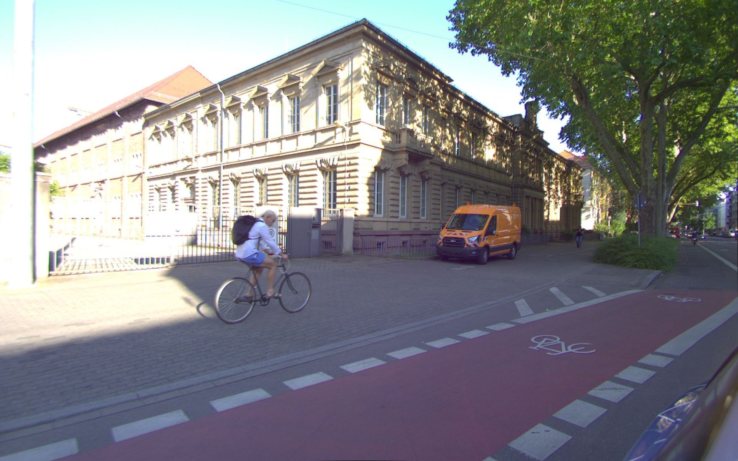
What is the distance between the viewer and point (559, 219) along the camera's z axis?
158 ft

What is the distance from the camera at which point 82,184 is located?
143 feet

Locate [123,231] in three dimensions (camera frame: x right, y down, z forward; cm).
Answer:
(-665, 13, 1056)

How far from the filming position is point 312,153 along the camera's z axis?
19.5 meters

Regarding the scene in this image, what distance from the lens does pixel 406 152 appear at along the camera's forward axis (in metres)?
19.2

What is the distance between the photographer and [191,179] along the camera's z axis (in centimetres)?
2782

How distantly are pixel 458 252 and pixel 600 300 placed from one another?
7.28 m

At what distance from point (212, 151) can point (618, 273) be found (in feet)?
77.7

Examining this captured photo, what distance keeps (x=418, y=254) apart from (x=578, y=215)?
47519 mm

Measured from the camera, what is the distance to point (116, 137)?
37.5 meters

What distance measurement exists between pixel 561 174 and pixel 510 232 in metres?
37.5

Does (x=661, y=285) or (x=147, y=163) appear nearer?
(x=661, y=285)

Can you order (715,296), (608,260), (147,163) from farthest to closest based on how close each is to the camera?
1. (147,163)
2. (608,260)
3. (715,296)

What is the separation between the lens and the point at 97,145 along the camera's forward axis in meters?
40.6

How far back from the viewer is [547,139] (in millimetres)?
39586

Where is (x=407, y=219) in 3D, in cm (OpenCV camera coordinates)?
(234, -37, 2075)

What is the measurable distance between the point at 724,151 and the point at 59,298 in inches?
2118

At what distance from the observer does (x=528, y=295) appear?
28.9 ft

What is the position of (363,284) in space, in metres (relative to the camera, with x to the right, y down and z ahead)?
(-0.02, 1.44, 9.78)

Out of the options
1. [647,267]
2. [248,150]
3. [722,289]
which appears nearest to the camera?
[722,289]

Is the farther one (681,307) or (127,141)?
(127,141)

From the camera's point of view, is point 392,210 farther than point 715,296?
Yes

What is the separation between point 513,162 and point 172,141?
29480 millimetres
